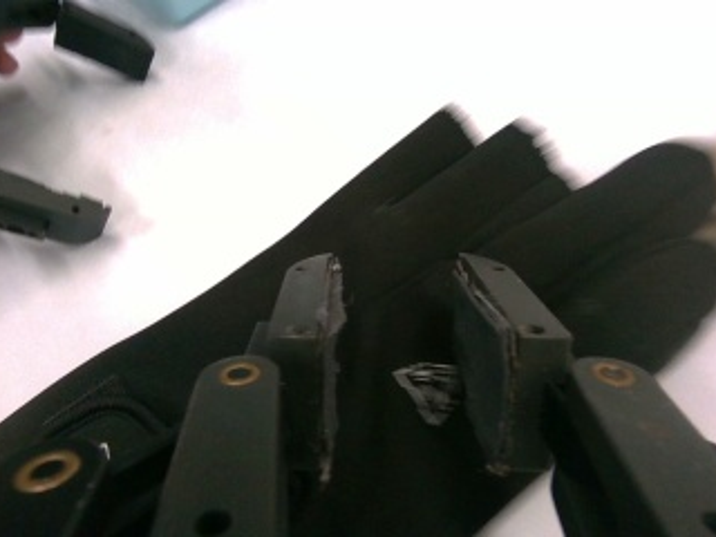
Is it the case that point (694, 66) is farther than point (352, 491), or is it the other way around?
point (694, 66)

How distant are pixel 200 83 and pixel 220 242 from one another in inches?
3.65

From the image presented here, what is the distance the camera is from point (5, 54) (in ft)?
0.694

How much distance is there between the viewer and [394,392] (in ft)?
0.452

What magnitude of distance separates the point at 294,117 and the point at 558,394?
17.3cm

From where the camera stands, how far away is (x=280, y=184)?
19.4 centimetres

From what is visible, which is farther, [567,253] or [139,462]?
[567,253]

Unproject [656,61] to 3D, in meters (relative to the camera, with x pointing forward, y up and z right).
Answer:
(0.197, 0.084, 0.122)

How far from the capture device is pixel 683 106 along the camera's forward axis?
7.27 inches

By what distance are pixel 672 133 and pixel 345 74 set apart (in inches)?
5.24

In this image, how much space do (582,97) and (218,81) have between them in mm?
161

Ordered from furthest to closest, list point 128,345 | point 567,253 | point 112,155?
point 112,155, point 128,345, point 567,253

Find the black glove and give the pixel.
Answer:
(573, 224)

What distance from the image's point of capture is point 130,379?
0.515 feet

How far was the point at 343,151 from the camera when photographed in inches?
7.76

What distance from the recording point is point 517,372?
0.075m

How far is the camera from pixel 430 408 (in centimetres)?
13.2

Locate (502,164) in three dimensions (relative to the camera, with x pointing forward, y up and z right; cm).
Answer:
(16.9, 3.6, 5.0)
